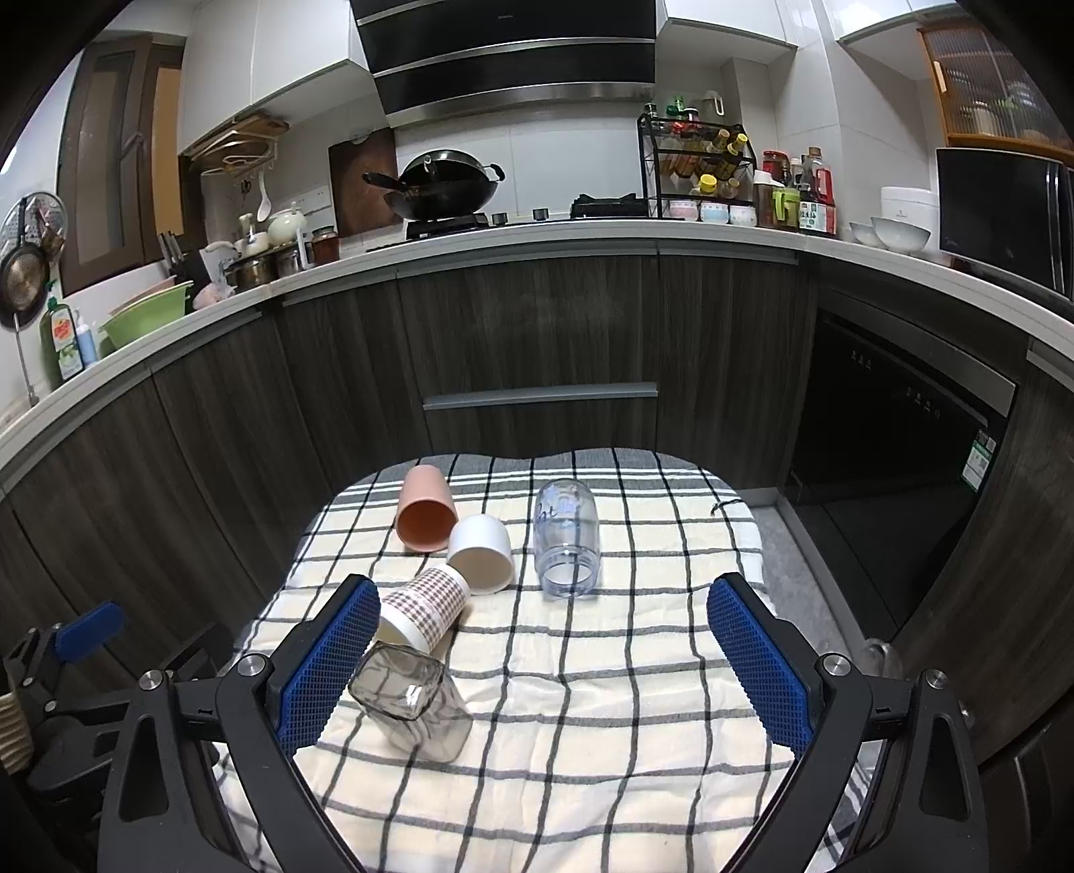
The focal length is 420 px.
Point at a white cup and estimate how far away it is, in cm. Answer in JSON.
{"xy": [480, 553], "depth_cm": 38.3}
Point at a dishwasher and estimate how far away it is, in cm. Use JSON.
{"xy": [893, 457], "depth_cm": 56.5}
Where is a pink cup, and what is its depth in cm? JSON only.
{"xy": [424, 510], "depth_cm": 48.2}
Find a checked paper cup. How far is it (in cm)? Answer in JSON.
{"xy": [422, 604], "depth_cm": 33.2}
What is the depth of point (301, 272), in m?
0.807
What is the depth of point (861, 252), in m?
0.524
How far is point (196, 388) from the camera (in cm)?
63.1
